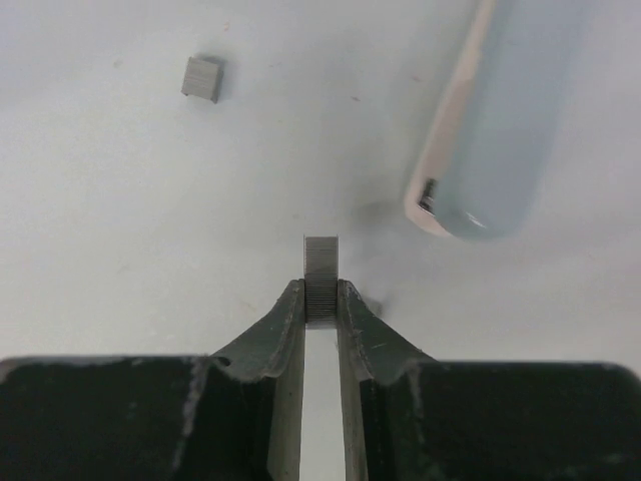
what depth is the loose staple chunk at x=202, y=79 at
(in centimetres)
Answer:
16 centimetres from the camera.
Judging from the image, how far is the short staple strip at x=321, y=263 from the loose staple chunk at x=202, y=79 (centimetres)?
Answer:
9 centimetres
